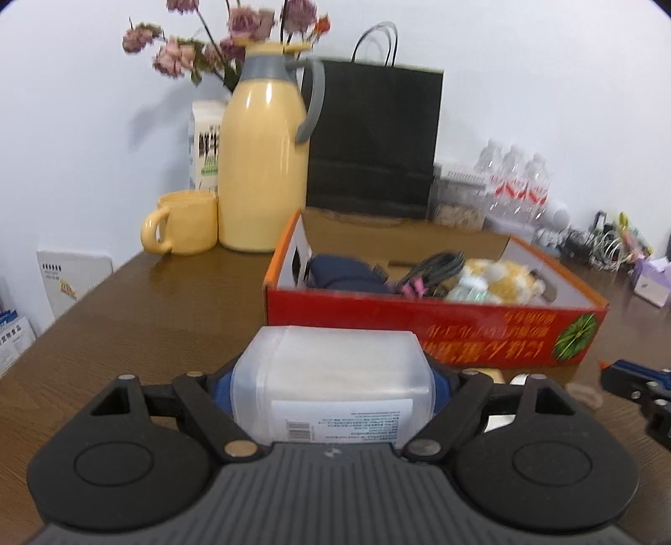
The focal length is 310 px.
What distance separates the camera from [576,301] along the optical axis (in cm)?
27.3

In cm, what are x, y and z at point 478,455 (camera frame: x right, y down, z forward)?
(3.0, 3.6, 5.3)

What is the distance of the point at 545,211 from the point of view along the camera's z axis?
2.002 ft

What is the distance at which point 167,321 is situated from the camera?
10.85 inches

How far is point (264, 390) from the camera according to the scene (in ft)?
0.303

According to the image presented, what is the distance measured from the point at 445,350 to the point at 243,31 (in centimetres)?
50.1

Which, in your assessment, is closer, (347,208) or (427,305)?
(427,305)

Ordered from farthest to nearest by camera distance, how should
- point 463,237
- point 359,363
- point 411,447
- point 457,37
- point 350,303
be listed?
point 457,37 > point 463,237 > point 350,303 > point 359,363 > point 411,447

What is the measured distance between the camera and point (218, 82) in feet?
1.846

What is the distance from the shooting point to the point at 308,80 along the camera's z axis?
47.8 centimetres

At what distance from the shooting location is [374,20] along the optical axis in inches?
19.41

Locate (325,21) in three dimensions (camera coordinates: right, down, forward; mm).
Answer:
(-13, -376, 340)

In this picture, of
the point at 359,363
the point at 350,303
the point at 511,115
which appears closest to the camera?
the point at 359,363

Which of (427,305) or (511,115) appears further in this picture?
(511,115)

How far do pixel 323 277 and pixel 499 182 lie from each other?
1.699ft

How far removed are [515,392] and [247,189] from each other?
407 mm

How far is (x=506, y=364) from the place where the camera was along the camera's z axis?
0.803 ft

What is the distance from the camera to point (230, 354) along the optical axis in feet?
0.814

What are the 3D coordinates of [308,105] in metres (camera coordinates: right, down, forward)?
(-0.045, -0.313, 0.498)

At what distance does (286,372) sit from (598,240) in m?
0.884

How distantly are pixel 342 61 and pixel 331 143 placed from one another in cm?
16.1

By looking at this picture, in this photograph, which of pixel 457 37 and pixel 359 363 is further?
pixel 457 37

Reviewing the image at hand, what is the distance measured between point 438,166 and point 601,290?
416mm
